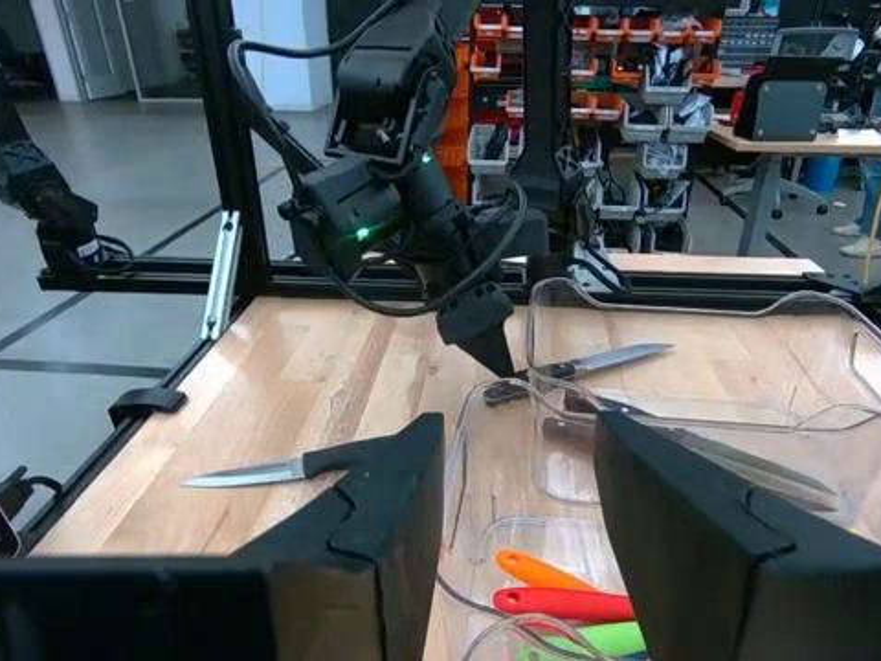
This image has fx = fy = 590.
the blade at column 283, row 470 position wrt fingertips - left: 14.9 cm, then down: 20.6 cm, then forward: 29.1 cm
